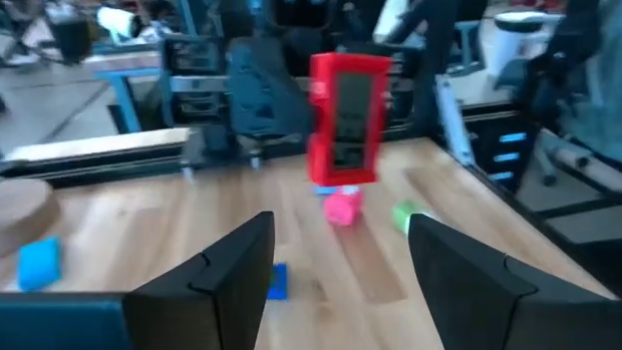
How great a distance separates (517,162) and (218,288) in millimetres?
734

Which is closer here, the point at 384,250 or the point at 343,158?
the point at 343,158

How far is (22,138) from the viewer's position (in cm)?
225.3

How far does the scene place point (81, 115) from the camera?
2.636 m

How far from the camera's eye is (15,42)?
123.76 inches

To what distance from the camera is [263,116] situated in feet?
0.640

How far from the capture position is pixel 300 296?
0.314 metres

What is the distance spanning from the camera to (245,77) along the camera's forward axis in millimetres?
194

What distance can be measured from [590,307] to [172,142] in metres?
0.604

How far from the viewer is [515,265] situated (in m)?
0.069

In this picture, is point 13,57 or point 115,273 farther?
point 13,57

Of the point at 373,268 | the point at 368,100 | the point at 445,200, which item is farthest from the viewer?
the point at 445,200

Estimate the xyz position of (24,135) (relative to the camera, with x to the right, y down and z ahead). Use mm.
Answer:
(-2051, -280, 2307)

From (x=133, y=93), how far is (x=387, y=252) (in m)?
1.464

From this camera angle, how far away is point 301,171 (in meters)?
0.510

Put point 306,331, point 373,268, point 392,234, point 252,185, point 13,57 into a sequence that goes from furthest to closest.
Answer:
point 13,57 → point 252,185 → point 392,234 → point 373,268 → point 306,331

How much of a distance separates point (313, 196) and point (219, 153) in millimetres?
174

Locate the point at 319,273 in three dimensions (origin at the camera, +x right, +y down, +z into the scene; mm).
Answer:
(9, 102, 337)

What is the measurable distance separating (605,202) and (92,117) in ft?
11.457

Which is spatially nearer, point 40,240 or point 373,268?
point 373,268

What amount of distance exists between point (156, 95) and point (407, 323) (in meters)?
1.634

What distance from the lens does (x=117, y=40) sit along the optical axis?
1.396 meters

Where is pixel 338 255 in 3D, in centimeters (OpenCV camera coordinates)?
(3.0, 8.8, 35.8)
